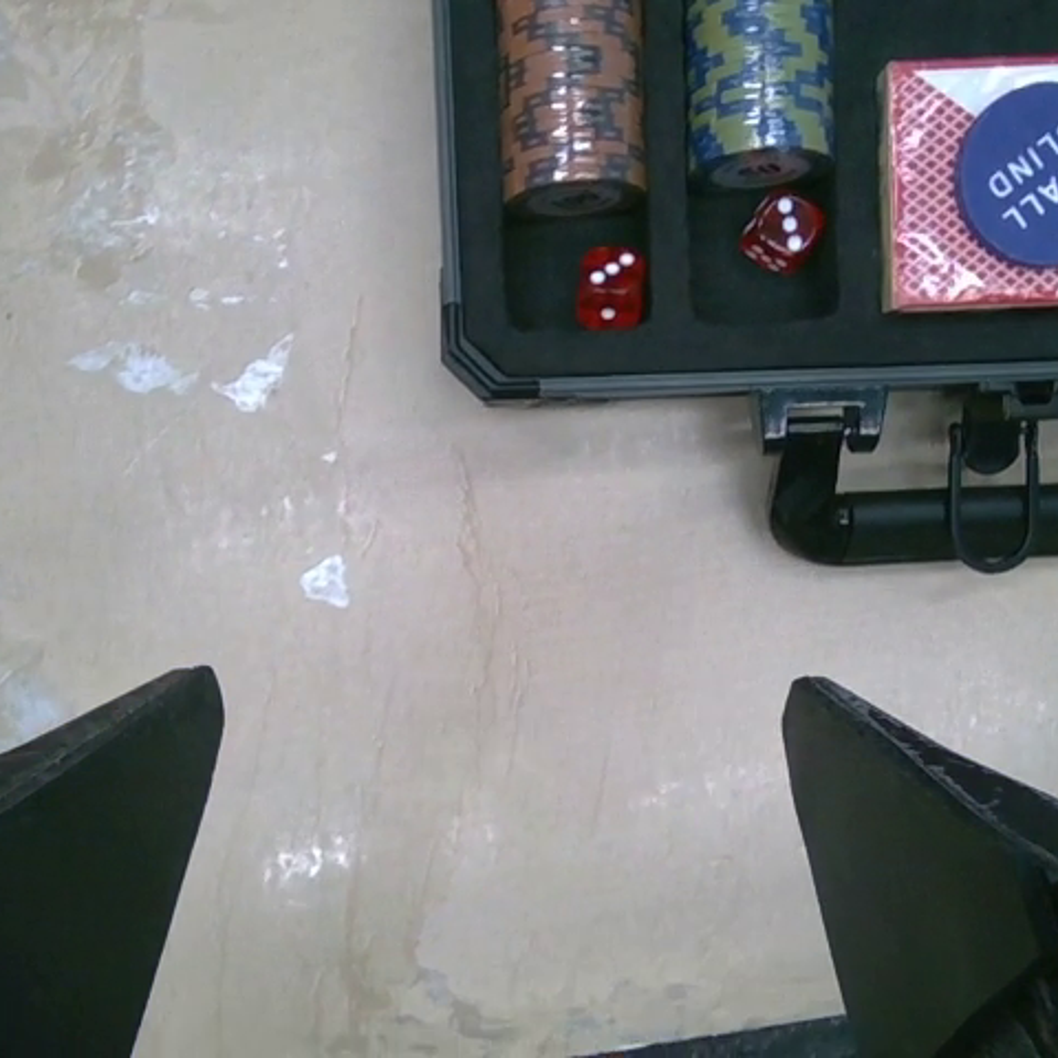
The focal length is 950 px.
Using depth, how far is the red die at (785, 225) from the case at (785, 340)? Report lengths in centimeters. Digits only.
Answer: 3.3
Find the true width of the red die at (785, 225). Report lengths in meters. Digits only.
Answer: 0.020
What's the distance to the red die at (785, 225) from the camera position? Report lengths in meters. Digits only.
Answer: 0.266
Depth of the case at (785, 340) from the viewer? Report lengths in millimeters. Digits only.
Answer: 264
